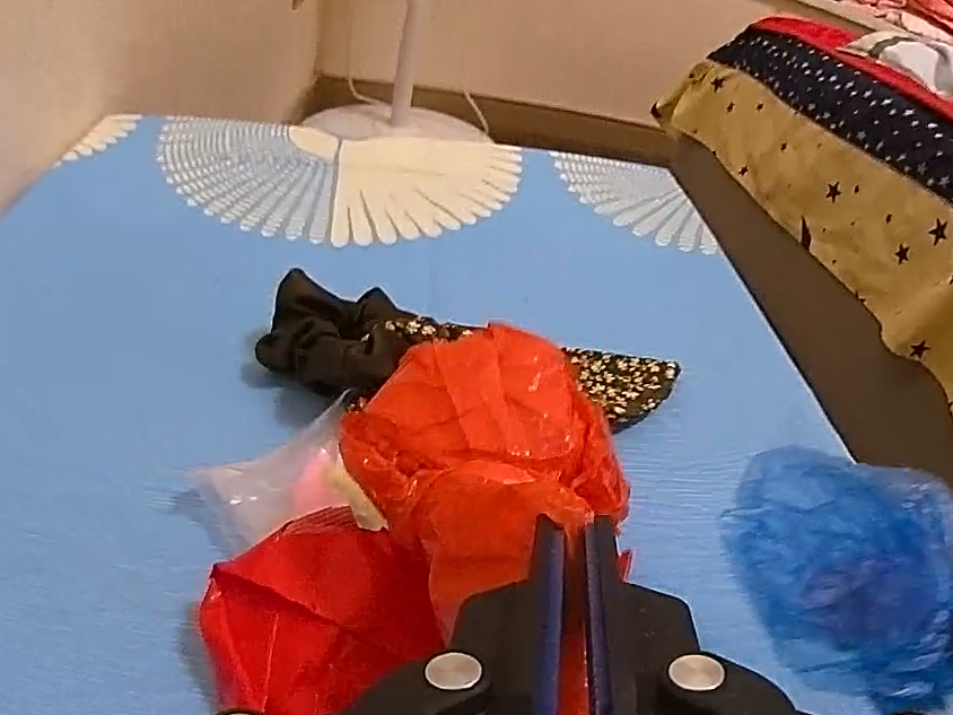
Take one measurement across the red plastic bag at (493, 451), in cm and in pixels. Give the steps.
True span ≈ 5.6 cm
Edge pixels: (387, 520), (584, 393)
Span in pixels = sqrt((584 - 387)^2 + (520 - 393)^2) = 234 px
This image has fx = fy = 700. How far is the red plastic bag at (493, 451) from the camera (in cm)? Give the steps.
Depth = focal length * true span / span in pixels = 700 * 5.6 / 234 = 16.8 cm
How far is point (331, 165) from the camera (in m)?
0.43
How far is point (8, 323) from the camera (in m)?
0.24
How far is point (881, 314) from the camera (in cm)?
61.8
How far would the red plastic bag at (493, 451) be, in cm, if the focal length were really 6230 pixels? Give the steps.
Depth = focal length * true span / span in pixels = 6230 * 5.6 / 234 = 149.1 cm
